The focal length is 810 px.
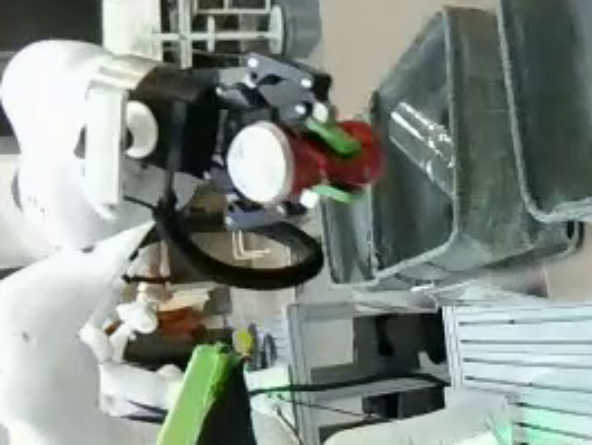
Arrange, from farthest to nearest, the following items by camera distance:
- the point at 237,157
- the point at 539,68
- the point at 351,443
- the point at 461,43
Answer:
the point at 351,443, the point at 461,43, the point at 539,68, the point at 237,157

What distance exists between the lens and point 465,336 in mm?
1257

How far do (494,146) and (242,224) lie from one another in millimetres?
218

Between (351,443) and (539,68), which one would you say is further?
(351,443)

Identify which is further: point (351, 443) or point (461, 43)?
point (351, 443)

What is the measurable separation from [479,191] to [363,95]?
1.997 ft

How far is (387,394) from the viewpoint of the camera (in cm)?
258.7

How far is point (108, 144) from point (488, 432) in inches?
31.82

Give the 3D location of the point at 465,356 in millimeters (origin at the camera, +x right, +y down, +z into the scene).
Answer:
(265, 217, 1262)

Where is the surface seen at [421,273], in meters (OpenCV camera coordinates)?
(0.122, 0.051, 0.793)

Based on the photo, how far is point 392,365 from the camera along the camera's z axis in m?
2.655

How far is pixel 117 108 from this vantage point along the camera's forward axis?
1.717 feet

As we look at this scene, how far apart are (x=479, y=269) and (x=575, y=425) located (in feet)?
1.156

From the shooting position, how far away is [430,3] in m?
0.945

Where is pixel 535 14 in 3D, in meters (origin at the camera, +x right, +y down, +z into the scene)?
(0.184, -0.161, 0.594)

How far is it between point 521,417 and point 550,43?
0.659 metres

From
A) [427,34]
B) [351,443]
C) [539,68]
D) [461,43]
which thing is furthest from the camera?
[351,443]

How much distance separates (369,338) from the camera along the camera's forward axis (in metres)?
2.780

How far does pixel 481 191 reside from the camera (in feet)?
2.097

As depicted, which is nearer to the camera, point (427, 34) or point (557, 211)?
point (557, 211)

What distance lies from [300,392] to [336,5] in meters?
1.506

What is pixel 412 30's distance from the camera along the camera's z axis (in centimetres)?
100.8

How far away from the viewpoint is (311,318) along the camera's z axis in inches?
104.57
